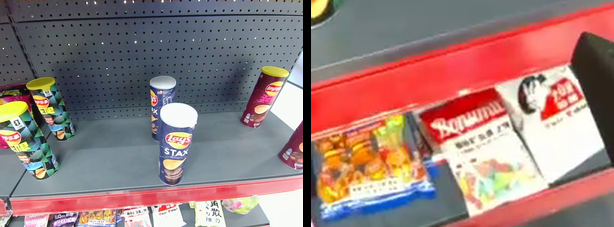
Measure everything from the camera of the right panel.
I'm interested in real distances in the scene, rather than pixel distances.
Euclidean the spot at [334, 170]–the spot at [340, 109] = 37.1 centimetres
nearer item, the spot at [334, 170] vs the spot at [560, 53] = The spot at [560, 53]
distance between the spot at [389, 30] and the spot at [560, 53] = 13.1 centimetres
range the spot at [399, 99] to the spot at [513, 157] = 42.7 centimetres
